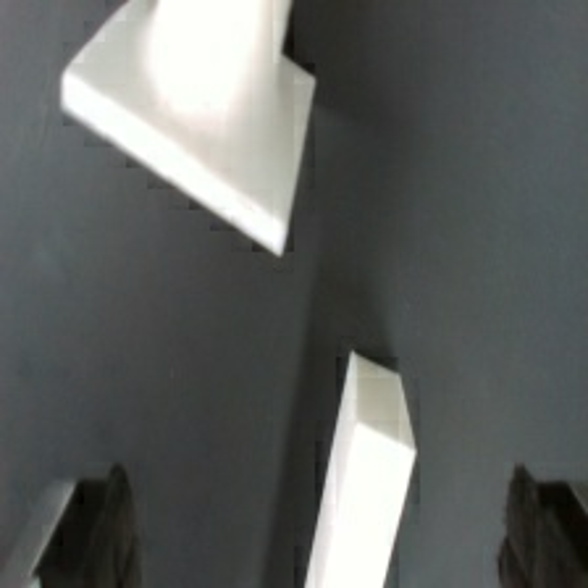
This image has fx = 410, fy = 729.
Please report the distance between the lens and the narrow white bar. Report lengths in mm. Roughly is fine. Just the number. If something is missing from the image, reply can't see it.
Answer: 144
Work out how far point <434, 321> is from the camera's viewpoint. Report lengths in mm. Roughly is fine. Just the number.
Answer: 163
